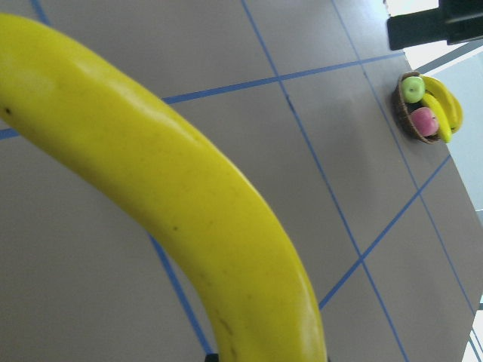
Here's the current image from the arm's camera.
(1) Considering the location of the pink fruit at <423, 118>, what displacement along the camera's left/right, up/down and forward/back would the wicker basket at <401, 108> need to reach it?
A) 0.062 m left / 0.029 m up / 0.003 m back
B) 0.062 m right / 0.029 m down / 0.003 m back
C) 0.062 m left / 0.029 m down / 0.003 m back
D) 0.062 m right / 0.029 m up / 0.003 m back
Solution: B) 0.062 m right / 0.029 m down / 0.003 m back
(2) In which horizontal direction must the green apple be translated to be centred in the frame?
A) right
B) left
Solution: B) left
